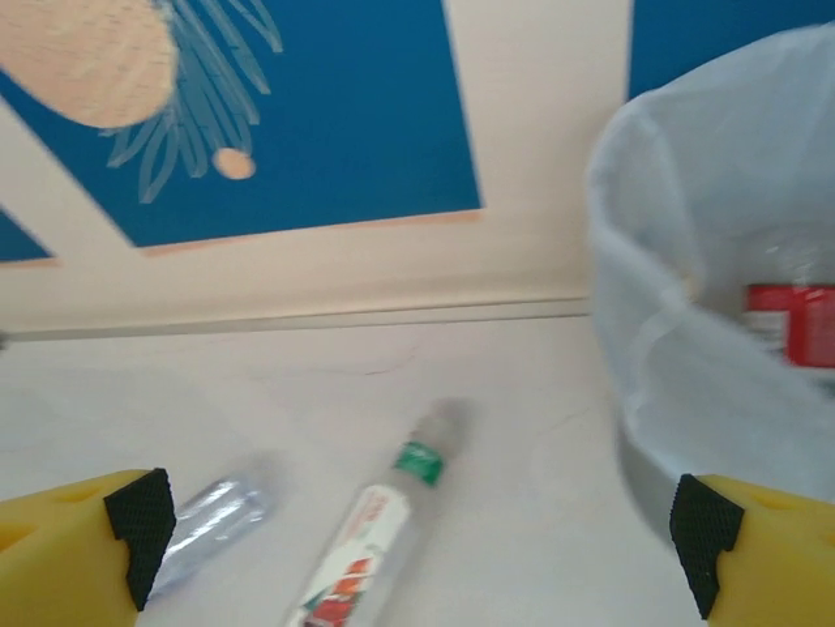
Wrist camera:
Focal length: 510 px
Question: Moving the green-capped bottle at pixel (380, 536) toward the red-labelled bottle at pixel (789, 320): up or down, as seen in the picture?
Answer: Up

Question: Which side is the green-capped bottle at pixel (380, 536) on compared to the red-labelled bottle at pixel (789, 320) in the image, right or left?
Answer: Left

